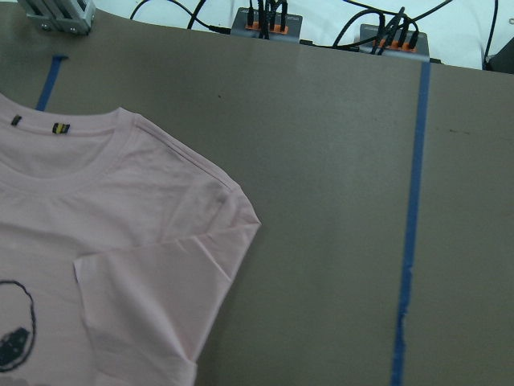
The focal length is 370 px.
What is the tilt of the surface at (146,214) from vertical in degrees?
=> about 89°
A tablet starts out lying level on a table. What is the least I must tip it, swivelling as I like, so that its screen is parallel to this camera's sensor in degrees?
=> about 14°
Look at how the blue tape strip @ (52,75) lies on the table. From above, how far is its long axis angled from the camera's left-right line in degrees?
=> about 76°
